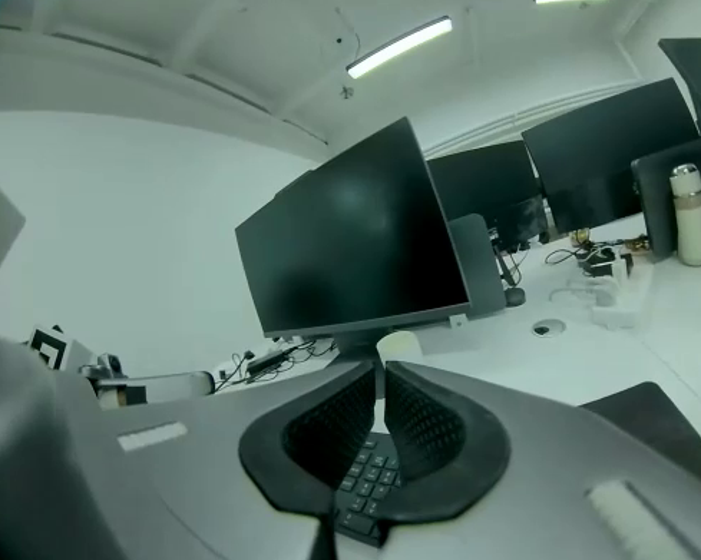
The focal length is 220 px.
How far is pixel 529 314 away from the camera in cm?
38.1

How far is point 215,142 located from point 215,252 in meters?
1.165

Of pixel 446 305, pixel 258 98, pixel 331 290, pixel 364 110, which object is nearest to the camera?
pixel 446 305

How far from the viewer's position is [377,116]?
2.906 meters

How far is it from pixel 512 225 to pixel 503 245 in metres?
0.080

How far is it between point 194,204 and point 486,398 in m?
2.021

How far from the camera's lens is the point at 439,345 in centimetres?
43.9

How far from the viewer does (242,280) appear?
169.6cm

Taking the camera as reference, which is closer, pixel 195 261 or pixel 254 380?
pixel 254 380

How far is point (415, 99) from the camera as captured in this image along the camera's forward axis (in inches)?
98.94

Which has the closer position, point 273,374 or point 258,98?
point 273,374

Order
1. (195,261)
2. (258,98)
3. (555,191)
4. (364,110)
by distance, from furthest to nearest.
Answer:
1. (364,110)
2. (258,98)
3. (195,261)
4. (555,191)

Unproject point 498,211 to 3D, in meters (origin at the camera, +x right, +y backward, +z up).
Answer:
(0.490, -0.598, 0.224)

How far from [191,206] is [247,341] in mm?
1120

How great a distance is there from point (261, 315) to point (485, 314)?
581 mm

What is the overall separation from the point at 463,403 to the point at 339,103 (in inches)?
151.71

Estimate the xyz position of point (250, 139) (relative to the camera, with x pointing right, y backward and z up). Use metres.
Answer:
(-1.193, -2.103, 1.564)

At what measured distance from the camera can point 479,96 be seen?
6.733 ft

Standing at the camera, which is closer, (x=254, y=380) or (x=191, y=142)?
(x=254, y=380)

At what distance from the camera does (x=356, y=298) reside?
0.390m

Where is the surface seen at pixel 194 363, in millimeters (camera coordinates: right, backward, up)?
(-1031, -1267, -558)

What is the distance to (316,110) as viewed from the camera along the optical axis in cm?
282.7

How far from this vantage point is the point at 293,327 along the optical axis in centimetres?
51.0
